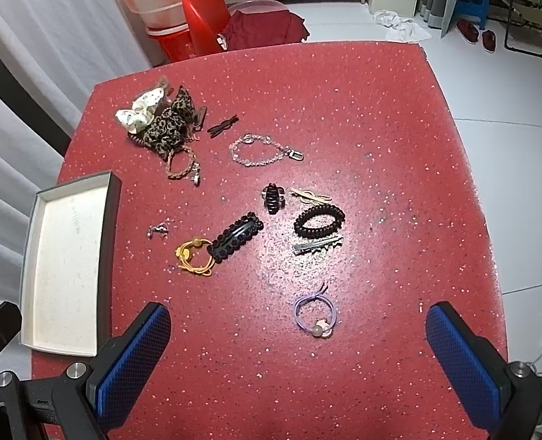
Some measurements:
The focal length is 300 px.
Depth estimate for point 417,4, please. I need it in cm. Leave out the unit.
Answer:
134.5
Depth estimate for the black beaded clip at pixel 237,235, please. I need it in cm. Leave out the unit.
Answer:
40.0
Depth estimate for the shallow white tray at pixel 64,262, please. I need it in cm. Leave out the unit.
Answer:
43.6
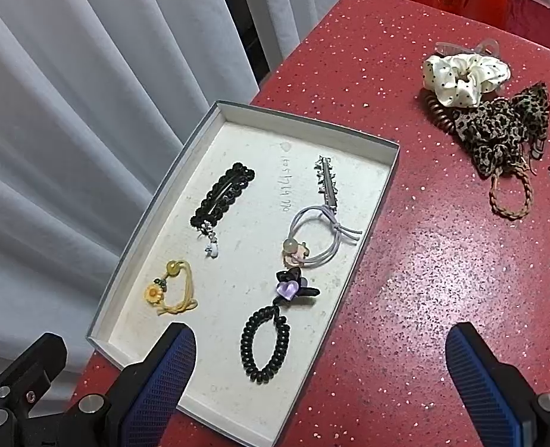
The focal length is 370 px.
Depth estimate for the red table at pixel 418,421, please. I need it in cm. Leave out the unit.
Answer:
25.5
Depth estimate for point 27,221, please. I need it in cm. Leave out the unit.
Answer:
40.0
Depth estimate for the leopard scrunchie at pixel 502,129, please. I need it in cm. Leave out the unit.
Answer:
30.5
